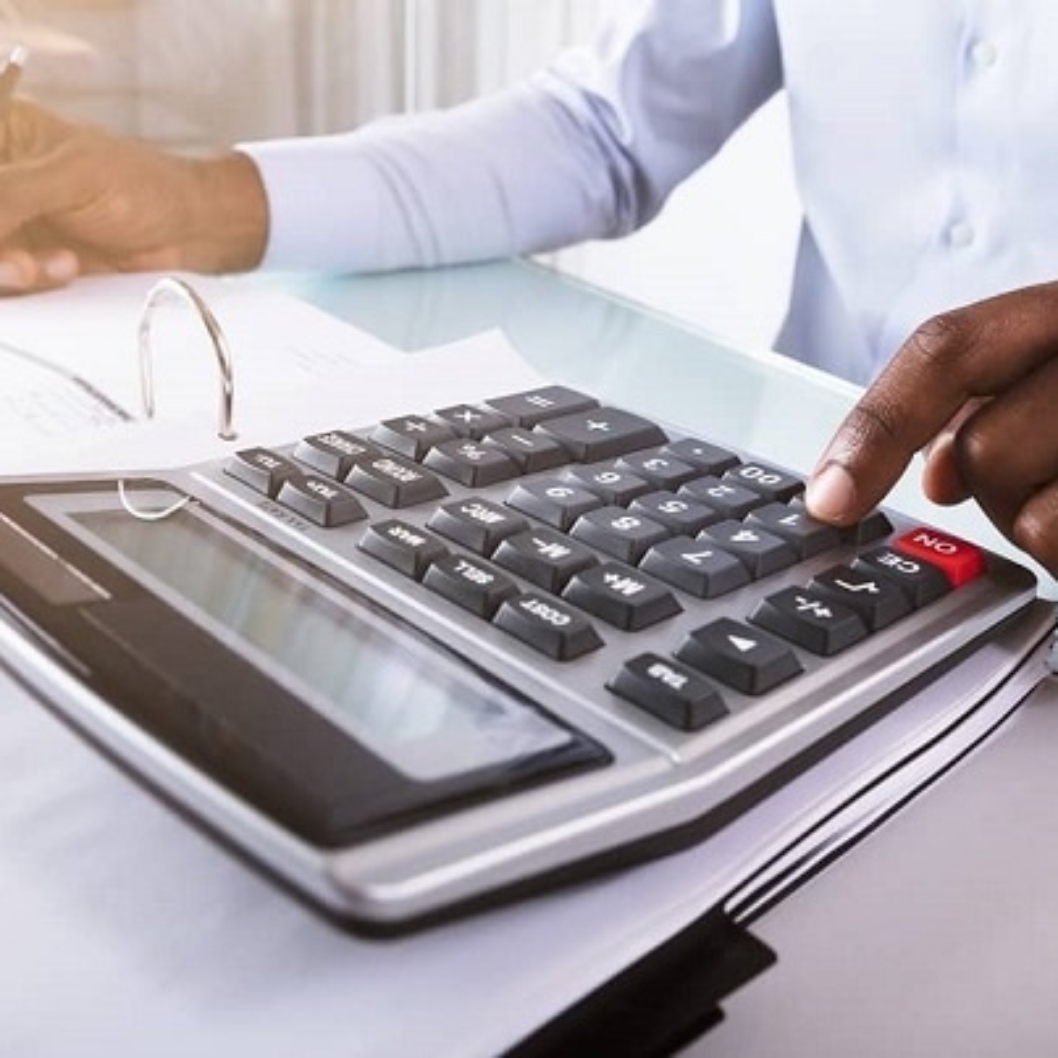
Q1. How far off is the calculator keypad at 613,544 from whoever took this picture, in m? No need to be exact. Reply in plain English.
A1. Looks like 0.37 meters.

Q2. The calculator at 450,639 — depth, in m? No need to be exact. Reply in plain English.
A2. I'd say 0.34 meters.

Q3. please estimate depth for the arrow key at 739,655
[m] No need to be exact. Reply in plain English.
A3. Around 0.33 meters.

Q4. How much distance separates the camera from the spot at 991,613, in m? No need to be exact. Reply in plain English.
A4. Roughly 0.37 meters.

